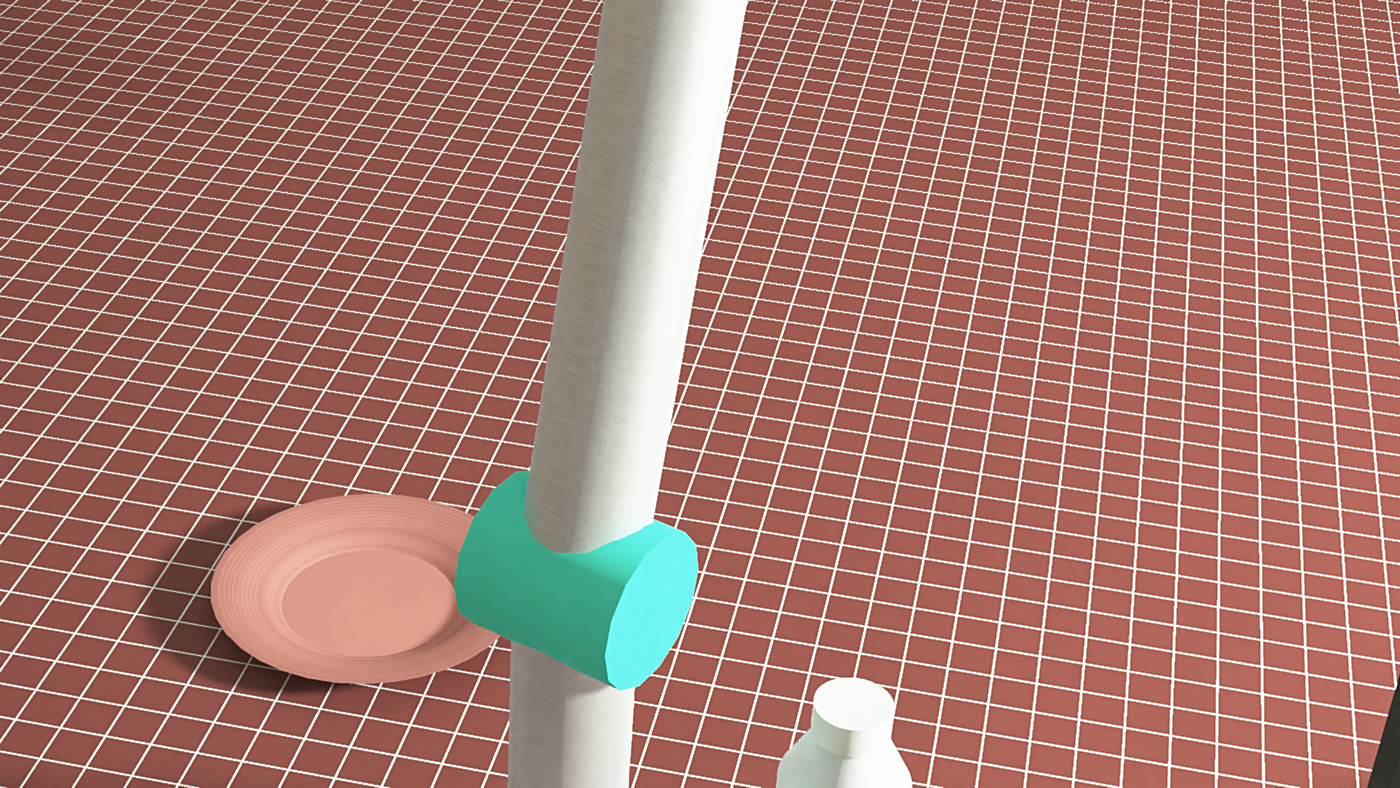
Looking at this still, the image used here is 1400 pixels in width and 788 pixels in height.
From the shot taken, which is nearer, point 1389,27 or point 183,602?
point 183,602

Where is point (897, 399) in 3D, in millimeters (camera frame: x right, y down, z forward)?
(108, 3, 1270)

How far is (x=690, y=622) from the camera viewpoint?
109.3 centimetres

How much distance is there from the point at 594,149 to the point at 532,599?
16.0cm

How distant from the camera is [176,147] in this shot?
57.80 inches

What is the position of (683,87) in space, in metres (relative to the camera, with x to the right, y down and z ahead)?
(-0.005, -0.097, 0.740)

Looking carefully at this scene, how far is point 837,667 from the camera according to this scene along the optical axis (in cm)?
107.2

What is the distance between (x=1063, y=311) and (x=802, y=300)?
154 mm

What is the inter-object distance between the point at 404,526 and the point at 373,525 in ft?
0.049

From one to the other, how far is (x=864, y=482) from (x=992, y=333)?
0.178 m

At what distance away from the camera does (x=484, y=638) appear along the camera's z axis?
3.450 feet

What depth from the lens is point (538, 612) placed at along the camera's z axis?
0.805 meters

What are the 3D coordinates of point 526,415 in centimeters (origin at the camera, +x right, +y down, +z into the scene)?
(-9.2, 1.1, 123.4)

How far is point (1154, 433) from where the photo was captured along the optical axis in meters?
1.257

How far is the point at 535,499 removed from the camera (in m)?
0.805

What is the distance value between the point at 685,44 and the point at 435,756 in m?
0.395

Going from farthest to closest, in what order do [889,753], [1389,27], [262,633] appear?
[1389,27]
[262,633]
[889,753]

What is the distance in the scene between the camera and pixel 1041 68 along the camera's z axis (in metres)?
1.653

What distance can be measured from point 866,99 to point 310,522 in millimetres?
618

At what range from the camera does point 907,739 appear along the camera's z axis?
1033mm

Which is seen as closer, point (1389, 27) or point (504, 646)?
point (504, 646)

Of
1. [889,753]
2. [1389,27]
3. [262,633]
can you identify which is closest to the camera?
[889,753]
